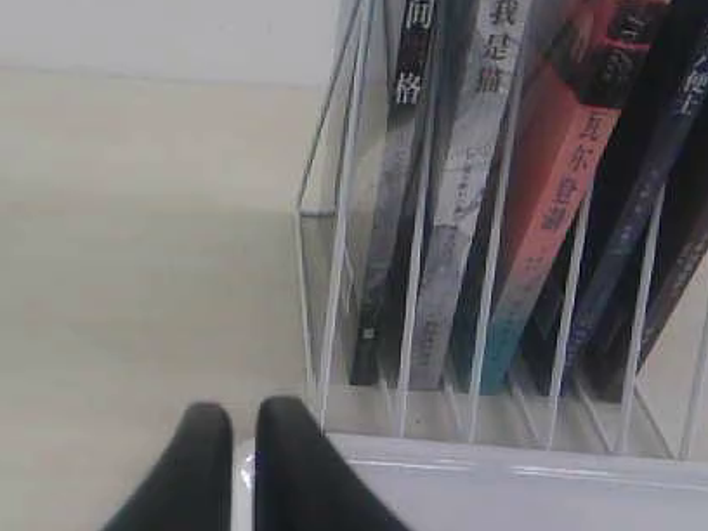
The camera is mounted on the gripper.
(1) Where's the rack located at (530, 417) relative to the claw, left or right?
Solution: right
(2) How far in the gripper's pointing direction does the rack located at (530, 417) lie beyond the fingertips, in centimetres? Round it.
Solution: 24
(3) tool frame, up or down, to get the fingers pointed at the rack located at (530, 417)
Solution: down
